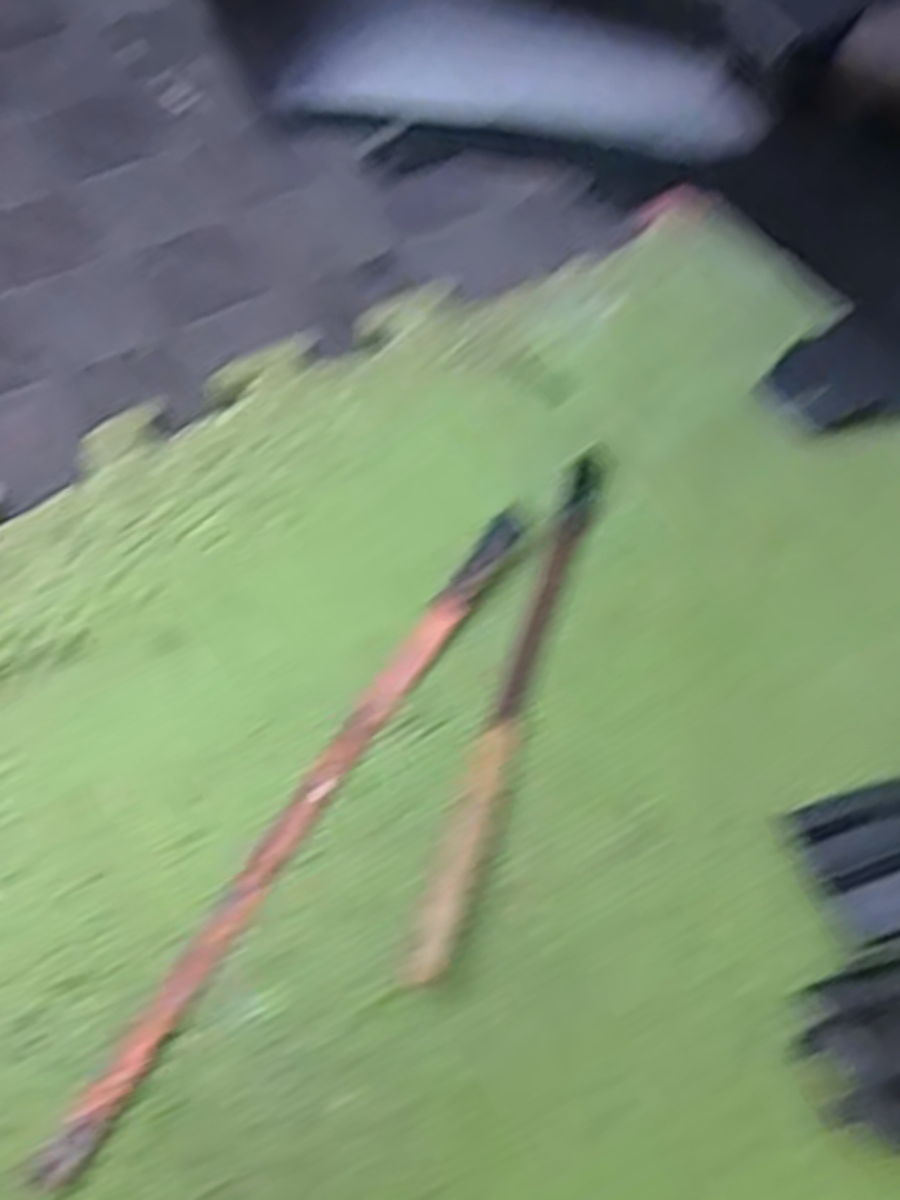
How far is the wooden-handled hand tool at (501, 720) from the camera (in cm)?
53.6
